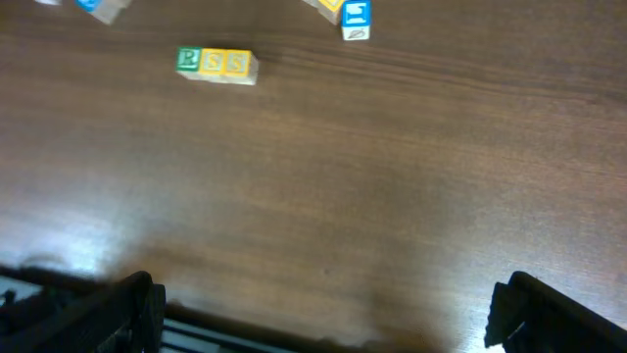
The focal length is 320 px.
Prompt: Select right or left: which side of the yellow-faced cube near <242, 64> is the blue-faced cube near <354, 30> on in the image?
A. right
B. left
Response: A

Prompt: With an aperture of 60 mm, is the gripper wide enough for the yellow-faced cube near <242, 64>?
A. No
B. Yes
Response: B

